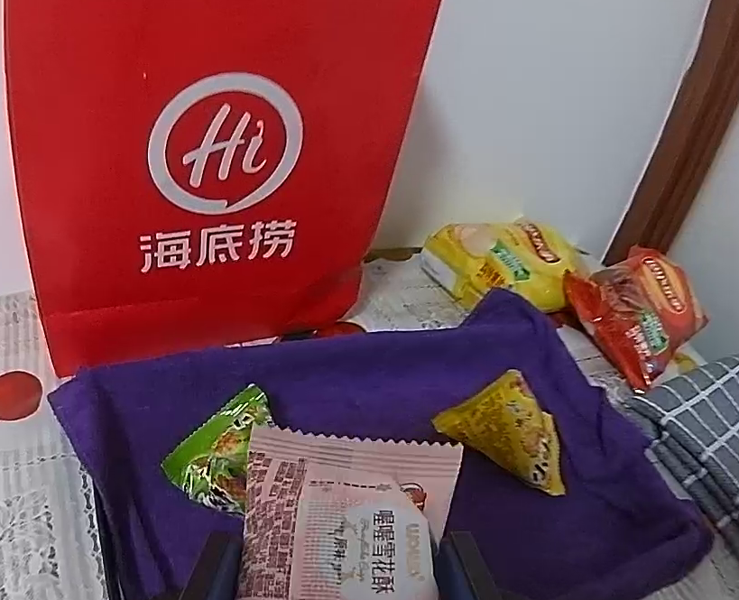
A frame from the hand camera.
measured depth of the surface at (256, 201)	32 cm.
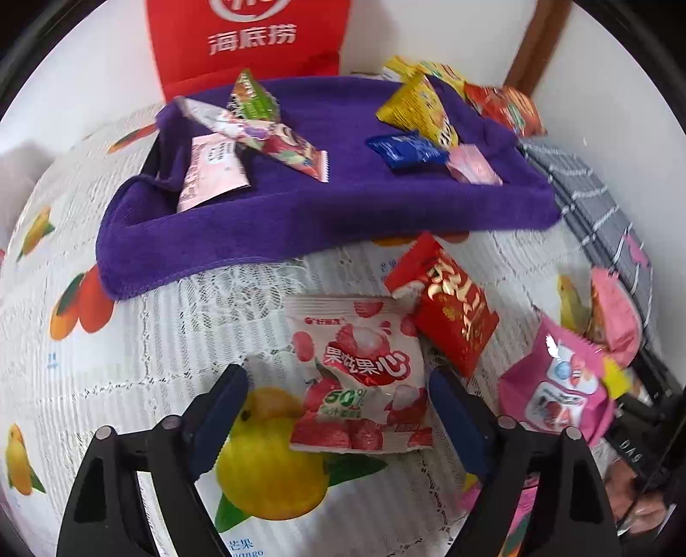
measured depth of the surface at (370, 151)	20 cm.
